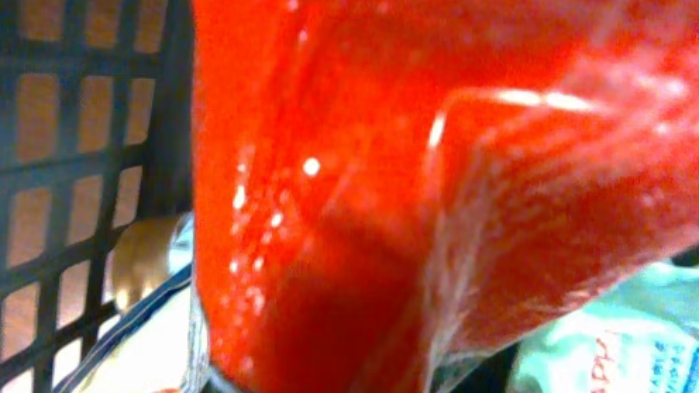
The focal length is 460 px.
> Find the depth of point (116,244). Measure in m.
0.175
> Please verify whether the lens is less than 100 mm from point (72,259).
No.
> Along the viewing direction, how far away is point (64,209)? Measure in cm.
14.6
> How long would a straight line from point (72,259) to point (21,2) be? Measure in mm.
87
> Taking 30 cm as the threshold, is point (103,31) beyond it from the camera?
No.
